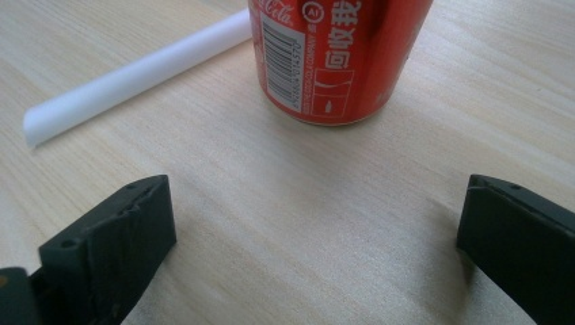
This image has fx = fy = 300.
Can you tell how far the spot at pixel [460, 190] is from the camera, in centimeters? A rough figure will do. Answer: 10 centimeters.
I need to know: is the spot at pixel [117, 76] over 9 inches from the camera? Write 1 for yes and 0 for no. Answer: 0
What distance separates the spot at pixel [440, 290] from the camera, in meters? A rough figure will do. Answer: 0.09 meters.
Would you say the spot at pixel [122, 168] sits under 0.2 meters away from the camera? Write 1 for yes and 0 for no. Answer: 1
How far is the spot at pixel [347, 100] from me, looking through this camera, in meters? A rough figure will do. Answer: 0.10 meters.
